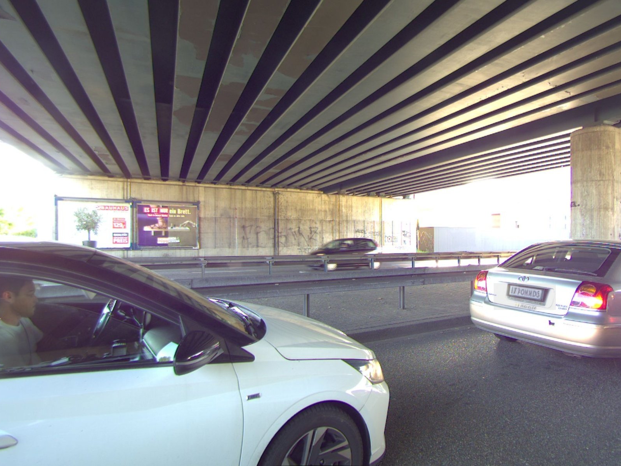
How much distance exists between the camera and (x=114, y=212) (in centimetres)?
2267

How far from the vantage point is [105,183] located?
22502mm

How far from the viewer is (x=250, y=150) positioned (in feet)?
56.6

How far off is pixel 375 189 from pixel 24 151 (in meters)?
24.5

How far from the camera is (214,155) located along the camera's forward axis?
18.7 metres

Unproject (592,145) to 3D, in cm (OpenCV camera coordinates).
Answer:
(898, -266, 1194)

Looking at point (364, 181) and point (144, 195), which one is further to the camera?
point (364, 181)

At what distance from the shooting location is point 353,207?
31.1m

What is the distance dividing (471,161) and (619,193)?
8305mm

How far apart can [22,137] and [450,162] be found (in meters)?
20.2

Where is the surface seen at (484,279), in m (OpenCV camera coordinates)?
(2.23, 0.58, 4.82)

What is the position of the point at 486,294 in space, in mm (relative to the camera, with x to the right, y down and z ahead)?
(2260, 756, 4846)

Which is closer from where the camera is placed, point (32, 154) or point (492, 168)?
point (32, 154)

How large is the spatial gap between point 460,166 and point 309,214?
1172cm

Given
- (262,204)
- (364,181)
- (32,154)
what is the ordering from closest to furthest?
(32,154), (262,204), (364,181)

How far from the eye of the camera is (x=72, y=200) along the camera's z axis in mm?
21673

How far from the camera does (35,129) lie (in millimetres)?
14378

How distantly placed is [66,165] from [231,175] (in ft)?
31.6

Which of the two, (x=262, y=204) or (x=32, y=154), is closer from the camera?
(x=32, y=154)

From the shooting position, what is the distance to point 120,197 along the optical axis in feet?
73.2

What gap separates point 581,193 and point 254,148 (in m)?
12.5

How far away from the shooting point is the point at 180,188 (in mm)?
24518

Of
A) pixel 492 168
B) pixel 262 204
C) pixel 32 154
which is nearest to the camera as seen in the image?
pixel 32 154
